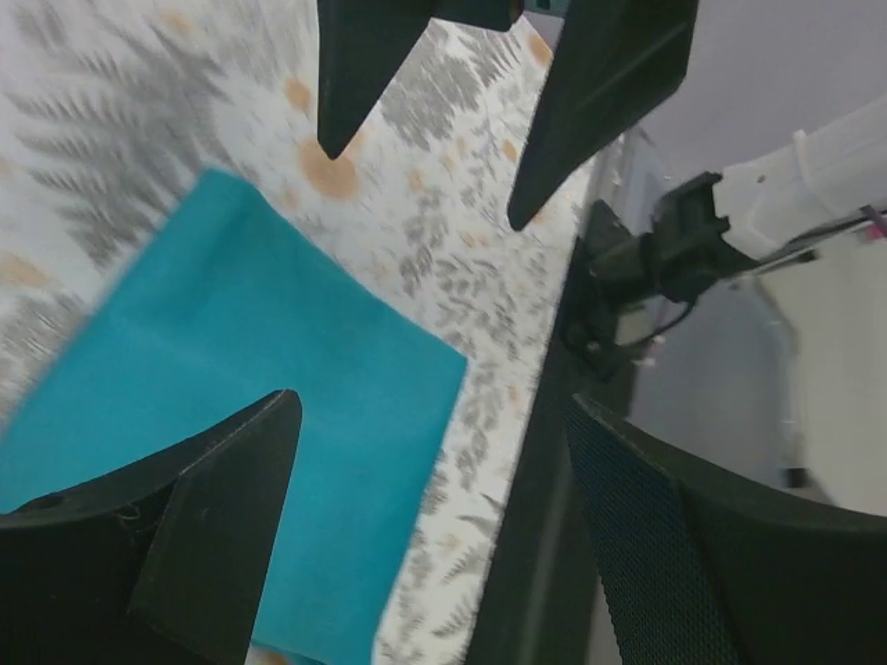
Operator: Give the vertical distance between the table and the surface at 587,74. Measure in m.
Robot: 0.224m
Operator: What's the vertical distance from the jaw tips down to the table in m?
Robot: 0.174m
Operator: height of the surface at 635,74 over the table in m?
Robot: 0.225m
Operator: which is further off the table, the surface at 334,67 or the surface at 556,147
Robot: the surface at 556,147
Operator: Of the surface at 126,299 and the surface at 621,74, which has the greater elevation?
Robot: the surface at 621,74
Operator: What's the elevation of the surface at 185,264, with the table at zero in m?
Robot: 0.016m
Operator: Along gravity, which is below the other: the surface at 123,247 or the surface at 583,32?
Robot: the surface at 123,247
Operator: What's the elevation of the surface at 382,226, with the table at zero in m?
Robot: 0.000m
